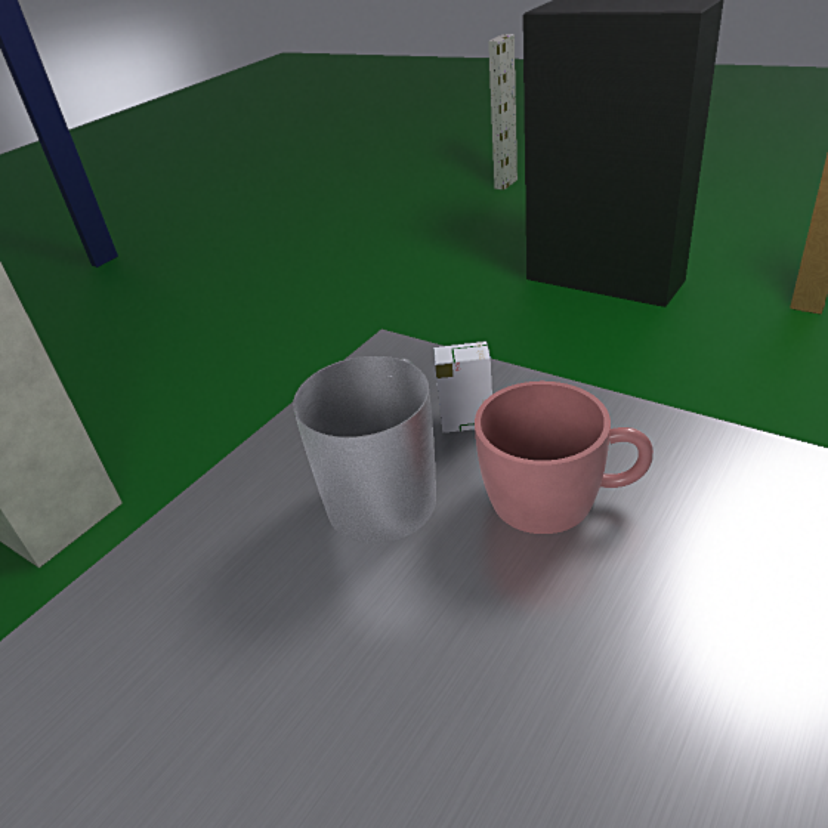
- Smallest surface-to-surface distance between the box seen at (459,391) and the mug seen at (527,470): 4 centimeters
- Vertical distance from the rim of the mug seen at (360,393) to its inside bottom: 10 centimeters
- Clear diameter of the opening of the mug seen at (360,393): 9 centimeters
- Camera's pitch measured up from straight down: 53 deg
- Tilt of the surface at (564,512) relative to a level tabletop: 81 deg
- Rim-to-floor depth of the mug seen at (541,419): 7 centimeters
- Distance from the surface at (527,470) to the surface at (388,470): 9 centimeters
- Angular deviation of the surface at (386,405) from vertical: 2 deg
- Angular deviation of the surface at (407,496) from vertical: 3 deg
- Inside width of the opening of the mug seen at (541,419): 8 centimeters
